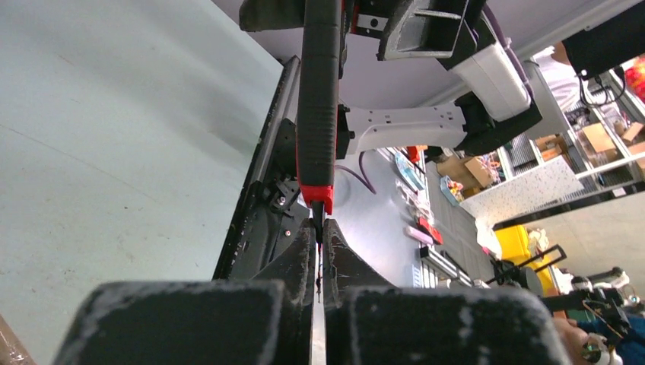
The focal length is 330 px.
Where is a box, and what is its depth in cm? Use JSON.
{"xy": [596, 134], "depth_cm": 356.2}
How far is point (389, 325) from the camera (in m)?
0.032
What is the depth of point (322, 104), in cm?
13.5
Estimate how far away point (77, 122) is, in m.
0.372
